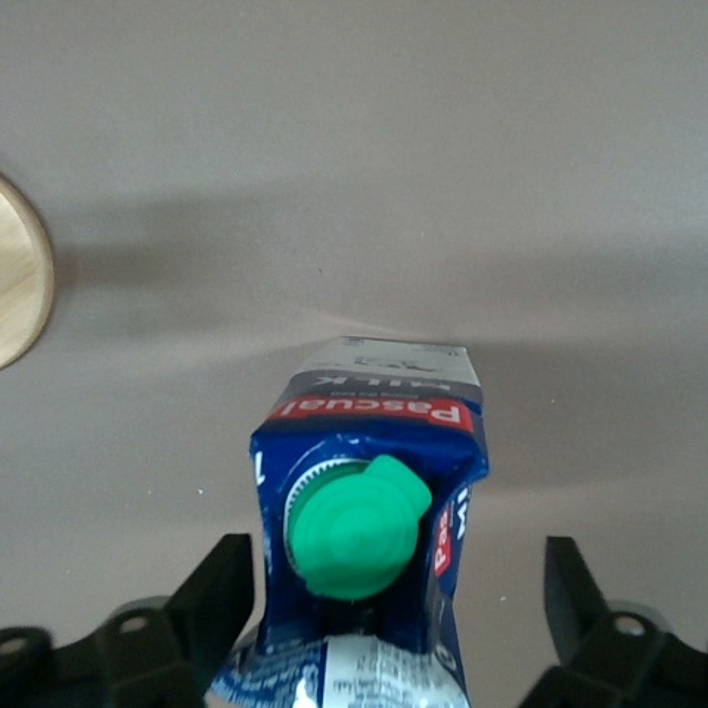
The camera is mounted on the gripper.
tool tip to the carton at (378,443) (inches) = 2.1
